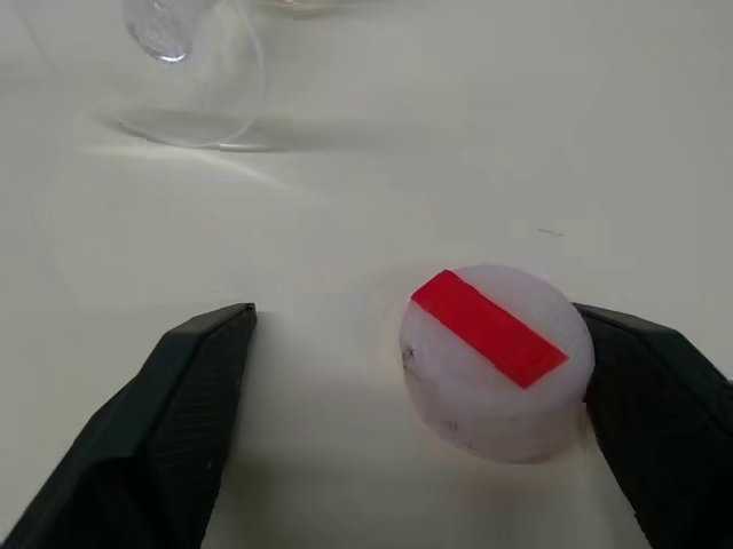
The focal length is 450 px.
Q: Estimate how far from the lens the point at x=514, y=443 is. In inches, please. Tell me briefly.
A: 3.4 inches or so.
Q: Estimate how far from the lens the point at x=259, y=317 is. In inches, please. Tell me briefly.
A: 4.3 inches or so.
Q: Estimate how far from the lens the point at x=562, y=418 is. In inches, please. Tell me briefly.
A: 3.1 inches or so.
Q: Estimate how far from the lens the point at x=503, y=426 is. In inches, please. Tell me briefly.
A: 3.0 inches or so.
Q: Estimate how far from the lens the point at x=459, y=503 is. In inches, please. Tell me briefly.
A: 3.5 inches or so.
